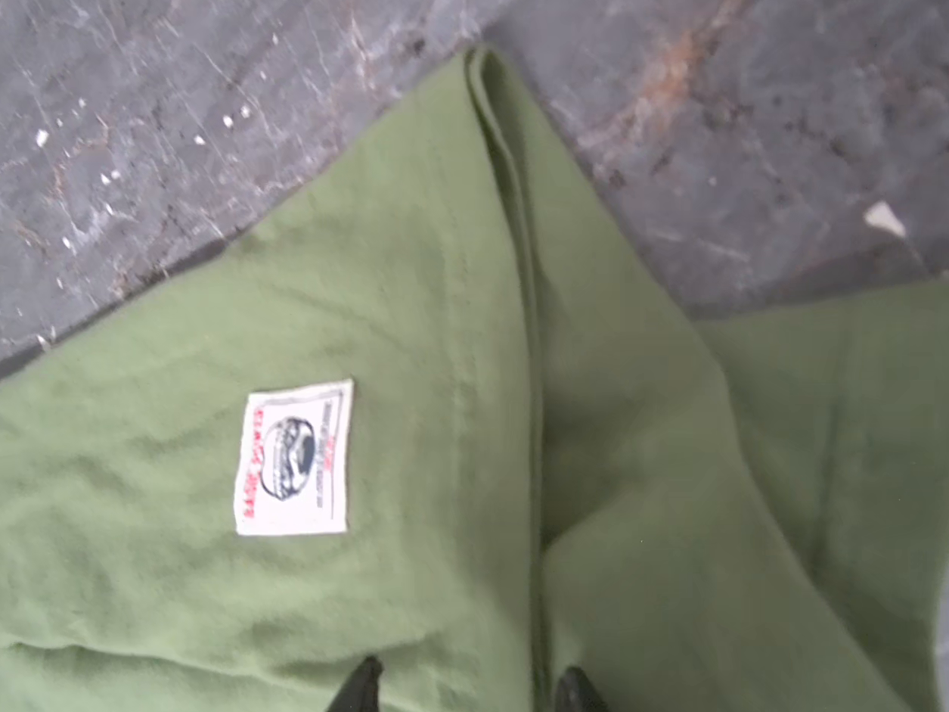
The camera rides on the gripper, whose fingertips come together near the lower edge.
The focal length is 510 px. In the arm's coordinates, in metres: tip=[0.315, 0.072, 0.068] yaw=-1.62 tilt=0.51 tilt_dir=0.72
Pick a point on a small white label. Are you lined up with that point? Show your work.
Small white label: pixel (293, 455)
Spot straight below the gripper: (513, 602)
Gap right in the image ~ -0.067 m
Gap up in the image ~ 0.029 m
Image right, in the arm's axes = (cos(yaw), sin(yaw)) = (cos(-1.62), sin(-1.62)) = (-0.049, -0.999)
Image up, in the arm's axes = (-sin(yaw), cos(yaw)) = (0.999, -0.049)
Move = gap right * image right + gap up * image up = -0.067 * (-0.049, -0.999) + 0.029 * (0.999, -0.049) = (0.032, 0.066) m
New position = tip + move = (0.315, 0.072) + (0.032, 0.066) = (0.347, 0.138) m
Distance to move = sqrt(0.032**2 + 0.066**2) = 0.073 m
Lined up (within 0.02 m)? 0.073 >= 0.02, so no
